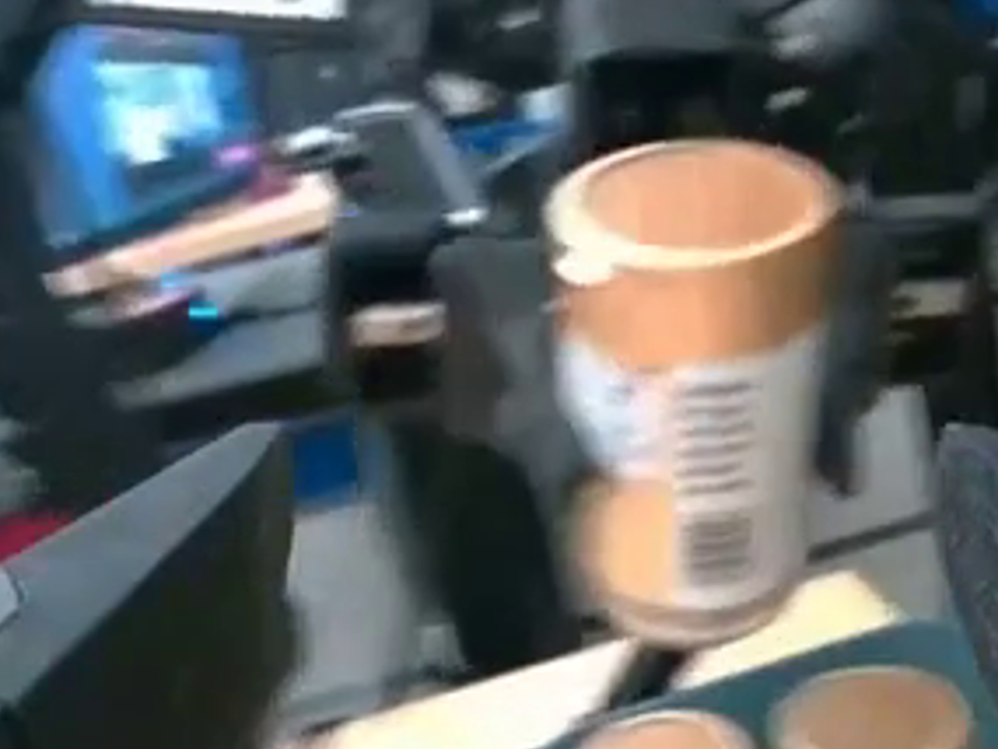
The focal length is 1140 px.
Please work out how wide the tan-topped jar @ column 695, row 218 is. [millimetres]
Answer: Around 56 millimetres.
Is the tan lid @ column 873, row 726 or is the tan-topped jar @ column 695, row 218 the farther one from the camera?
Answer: The tan lid.
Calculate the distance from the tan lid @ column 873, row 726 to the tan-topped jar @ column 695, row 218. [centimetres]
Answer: Around 21.3 centimetres.
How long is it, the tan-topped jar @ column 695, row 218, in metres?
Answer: Around 0.122 metres.
